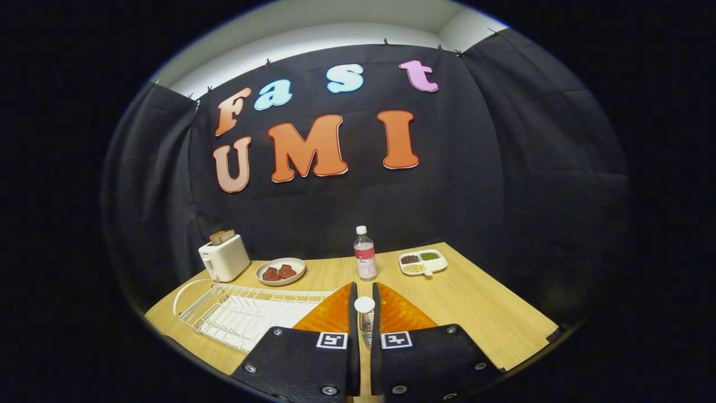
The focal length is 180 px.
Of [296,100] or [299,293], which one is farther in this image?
[296,100]

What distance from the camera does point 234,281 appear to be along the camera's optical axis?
1.616 ft

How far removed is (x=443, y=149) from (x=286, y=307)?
895 mm

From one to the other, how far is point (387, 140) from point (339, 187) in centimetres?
30.6

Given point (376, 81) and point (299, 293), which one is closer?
point (299, 293)

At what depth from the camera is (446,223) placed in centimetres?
79.1

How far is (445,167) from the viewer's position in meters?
0.747

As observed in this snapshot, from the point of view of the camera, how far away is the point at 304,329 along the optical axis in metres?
0.076

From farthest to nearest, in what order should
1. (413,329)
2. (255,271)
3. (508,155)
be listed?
(508,155), (255,271), (413,329)

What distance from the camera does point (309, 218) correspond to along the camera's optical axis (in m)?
0.775

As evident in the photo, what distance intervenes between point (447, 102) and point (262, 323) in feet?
3.921

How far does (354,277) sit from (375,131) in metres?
0.655

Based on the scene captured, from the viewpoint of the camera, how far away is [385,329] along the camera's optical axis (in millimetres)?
78

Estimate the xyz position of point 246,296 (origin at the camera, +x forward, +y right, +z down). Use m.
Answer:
(0.401, -0.346, 0.298)

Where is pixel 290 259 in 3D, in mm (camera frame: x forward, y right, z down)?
(648, -284, 228)

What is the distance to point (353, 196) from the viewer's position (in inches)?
30.01

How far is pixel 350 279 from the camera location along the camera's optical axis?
0.526 meters

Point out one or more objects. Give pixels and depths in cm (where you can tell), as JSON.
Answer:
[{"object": "small capped bottle", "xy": [364, 305]}, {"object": "taller bottle", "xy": [364, 254], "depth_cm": 48.8}, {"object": "dish", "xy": [299, 266], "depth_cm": 61.2}, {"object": "toaster", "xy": [226, 260], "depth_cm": 49.3}, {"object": "table", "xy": [481, 313], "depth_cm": 27.7}]
